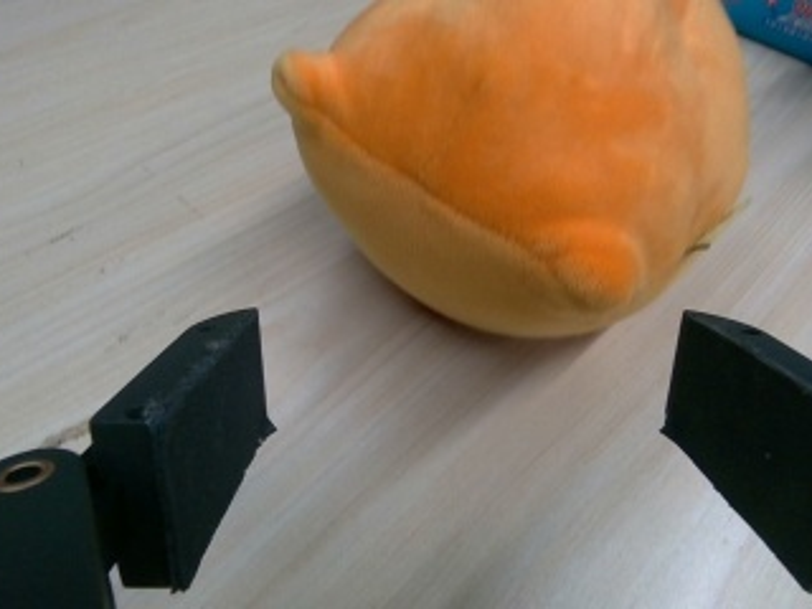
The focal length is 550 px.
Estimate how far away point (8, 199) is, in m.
0.220
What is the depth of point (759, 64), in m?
0.331
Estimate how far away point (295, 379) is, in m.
0.178
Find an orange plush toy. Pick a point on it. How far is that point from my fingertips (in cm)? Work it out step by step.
Where the fingertips would meet: pixel (465, 341), depth ≈ 11.4 cm
Orange plush toy: pixel (521, 128), depth ≈ 12.3 cm
Forward = object depth - fingertip depth = 12.3 - 11.4 = 0.9 cm
Right of the fingertips ≈ 1.3 cm
Down from the fingertips ≈ -4.7 cm
Total distance = √(forward² + right² + down²) = √(0.9² + 1.3² + (-4.7)²) = 5.0 cm
